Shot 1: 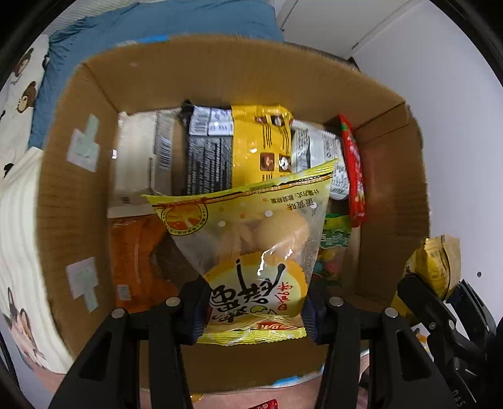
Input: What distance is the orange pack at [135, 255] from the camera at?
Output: ~15.2 cm
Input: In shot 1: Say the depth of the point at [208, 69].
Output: ~12.4 cm
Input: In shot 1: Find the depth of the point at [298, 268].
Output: ~7.8 cm
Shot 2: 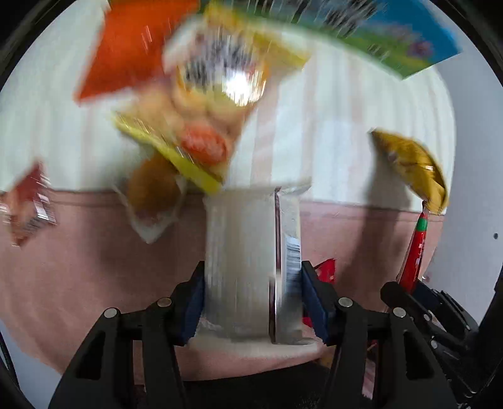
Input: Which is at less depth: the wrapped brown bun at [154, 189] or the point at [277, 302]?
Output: The point at [277, 302]
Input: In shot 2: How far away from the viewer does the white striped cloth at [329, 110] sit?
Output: ~17.8 cm
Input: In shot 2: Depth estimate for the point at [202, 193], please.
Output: ~16.3 cm
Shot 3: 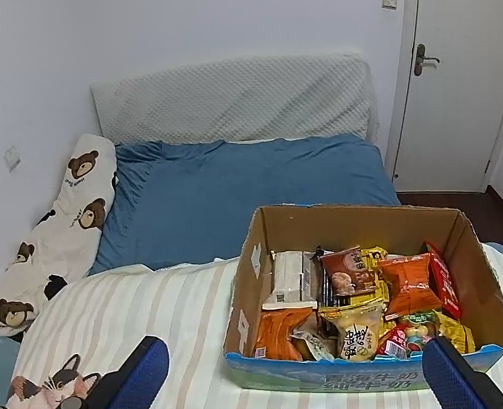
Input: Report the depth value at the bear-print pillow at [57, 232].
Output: ~100.9 cm
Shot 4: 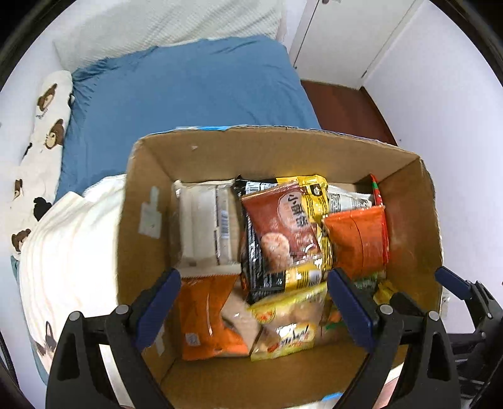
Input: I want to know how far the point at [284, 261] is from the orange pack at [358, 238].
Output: ~7.9 cm
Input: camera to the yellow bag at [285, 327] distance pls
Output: ~15.1 cm
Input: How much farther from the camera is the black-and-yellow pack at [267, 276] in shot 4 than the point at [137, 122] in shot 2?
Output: 5.7 cm
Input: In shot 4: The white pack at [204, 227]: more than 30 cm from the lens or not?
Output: No
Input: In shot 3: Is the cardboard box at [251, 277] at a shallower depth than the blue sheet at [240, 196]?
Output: Yes
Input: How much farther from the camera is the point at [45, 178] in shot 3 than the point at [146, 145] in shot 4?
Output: 97.1 cm
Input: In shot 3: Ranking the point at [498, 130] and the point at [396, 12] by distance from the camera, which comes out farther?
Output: The point at [498, 130]
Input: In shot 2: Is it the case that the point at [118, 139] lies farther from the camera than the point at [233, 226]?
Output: Yes
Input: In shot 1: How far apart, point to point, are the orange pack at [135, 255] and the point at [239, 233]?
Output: ~13.2 cm
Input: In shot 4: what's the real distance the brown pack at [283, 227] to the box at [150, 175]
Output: ~13.8 cm
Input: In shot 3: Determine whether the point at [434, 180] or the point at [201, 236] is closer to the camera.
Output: The point at [201, 236]
